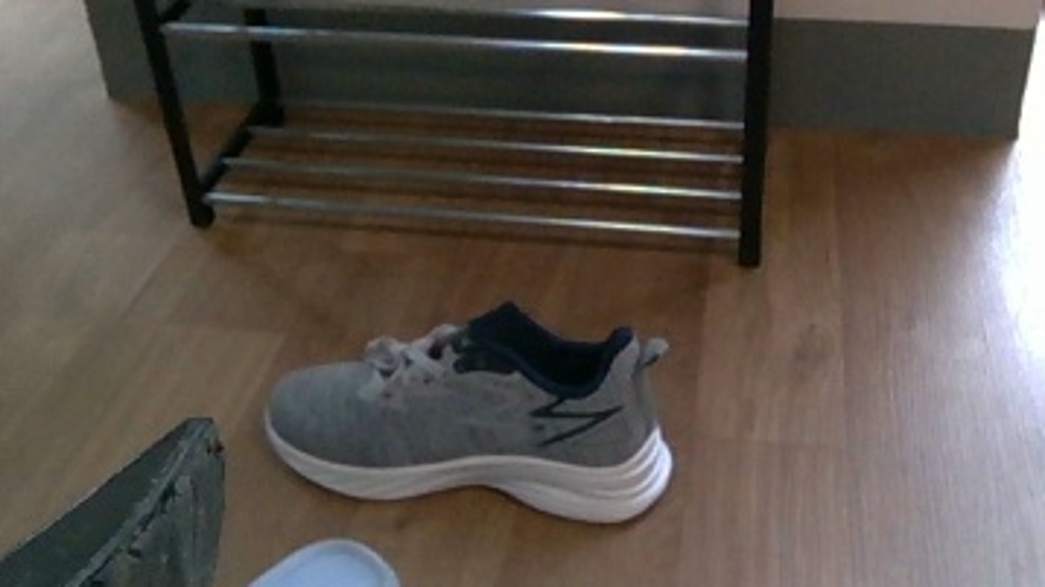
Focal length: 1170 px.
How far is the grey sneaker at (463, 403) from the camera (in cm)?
79.6
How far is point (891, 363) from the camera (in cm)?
87.5
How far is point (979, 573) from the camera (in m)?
0.720
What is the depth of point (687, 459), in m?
0.797
